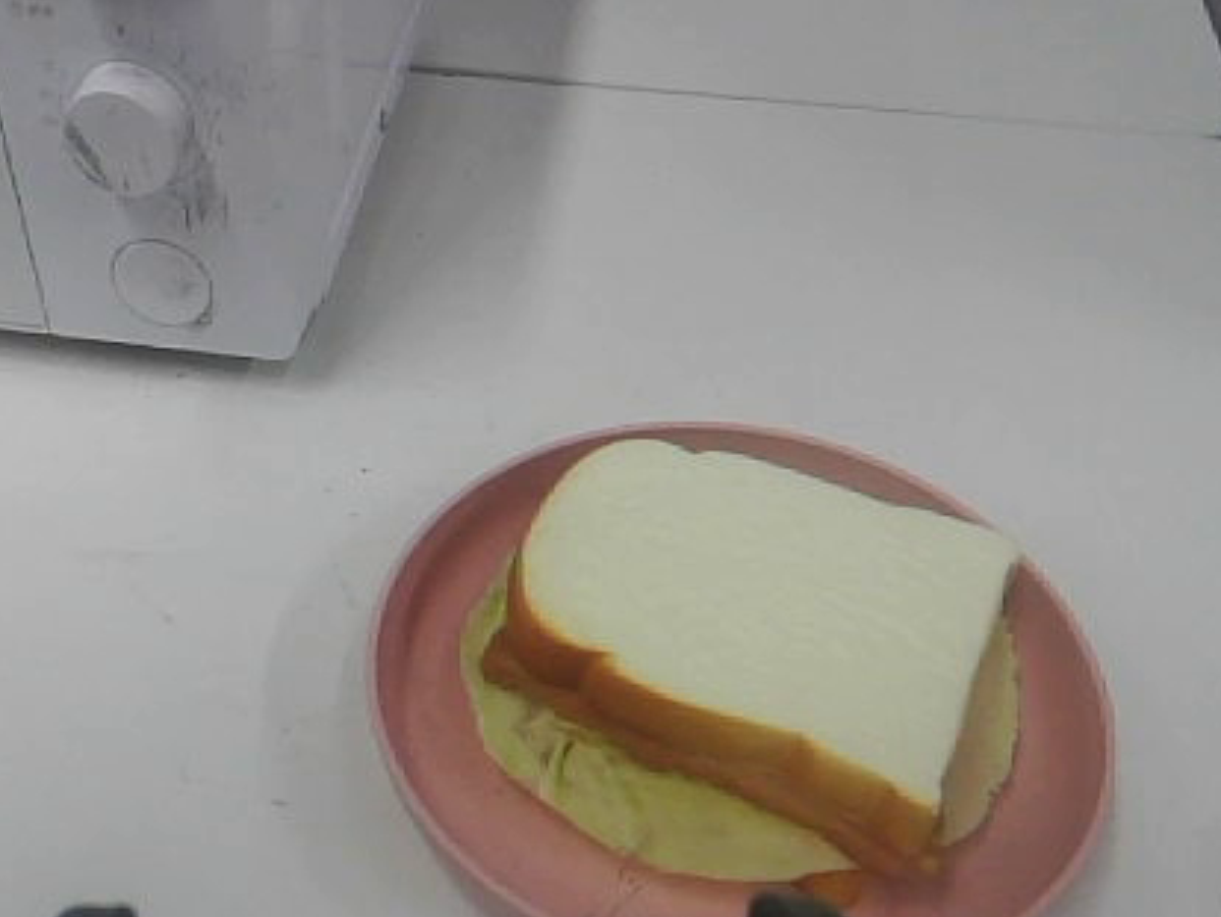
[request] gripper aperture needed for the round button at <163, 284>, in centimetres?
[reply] 3.5
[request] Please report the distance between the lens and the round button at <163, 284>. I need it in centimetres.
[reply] 51.4
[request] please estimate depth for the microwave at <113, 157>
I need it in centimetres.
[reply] 45.9
